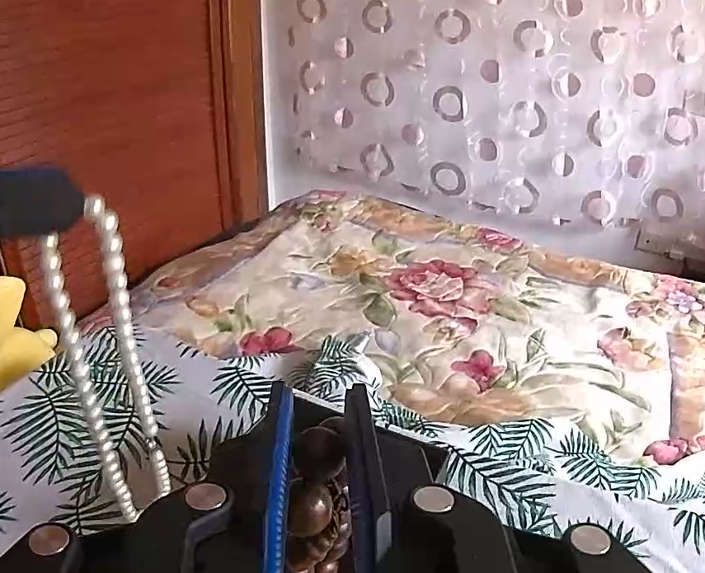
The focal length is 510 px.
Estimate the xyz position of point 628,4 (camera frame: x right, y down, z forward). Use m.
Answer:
(1.028, -1.010, 1.442)

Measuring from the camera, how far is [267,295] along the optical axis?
3.523ft

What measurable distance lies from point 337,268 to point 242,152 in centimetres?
54.9

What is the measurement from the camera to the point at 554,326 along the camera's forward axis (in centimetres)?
103.2

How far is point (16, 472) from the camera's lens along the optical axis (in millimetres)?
334

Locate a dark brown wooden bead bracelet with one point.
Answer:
(317,509)

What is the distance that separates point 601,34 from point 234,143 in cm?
137.8

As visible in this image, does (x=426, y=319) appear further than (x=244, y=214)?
No

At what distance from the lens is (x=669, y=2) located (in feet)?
4.465

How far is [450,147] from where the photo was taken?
79.87 inches

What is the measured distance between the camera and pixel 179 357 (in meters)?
0.483

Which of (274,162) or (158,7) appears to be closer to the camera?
(158,7)

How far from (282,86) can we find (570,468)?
2.078 meters

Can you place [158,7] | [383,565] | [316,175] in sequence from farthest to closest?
1. [316,175]
2. [158,7]
3. [383,565]

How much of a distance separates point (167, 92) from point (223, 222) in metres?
0.444

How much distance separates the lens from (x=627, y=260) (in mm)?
1877

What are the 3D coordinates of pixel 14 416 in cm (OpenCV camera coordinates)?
(-31.3, 12.5, 38.7)

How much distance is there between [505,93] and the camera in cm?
182.6
